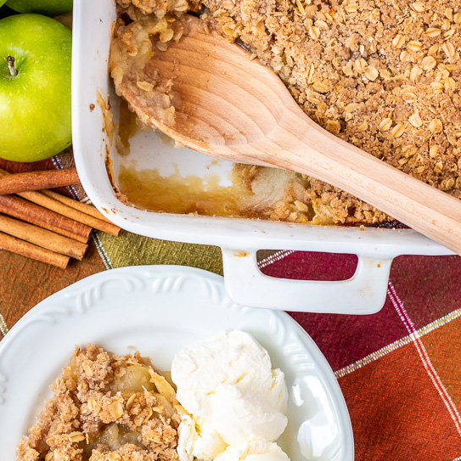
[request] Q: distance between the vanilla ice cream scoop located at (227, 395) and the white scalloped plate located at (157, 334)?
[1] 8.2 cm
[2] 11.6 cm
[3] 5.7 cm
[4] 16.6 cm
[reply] 3
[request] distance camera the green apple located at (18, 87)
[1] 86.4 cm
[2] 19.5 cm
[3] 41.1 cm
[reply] 3
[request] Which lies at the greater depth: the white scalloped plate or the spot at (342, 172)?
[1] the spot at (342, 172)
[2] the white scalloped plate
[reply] 2
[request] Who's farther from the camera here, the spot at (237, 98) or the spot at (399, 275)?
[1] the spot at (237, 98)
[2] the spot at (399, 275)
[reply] 2
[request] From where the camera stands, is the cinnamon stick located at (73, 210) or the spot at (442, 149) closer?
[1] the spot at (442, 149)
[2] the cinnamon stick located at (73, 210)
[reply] 1
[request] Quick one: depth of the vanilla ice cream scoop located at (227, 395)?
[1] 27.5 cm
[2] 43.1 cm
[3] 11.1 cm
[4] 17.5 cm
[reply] 2
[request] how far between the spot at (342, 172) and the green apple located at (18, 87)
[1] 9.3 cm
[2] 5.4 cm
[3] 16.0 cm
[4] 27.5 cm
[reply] 3
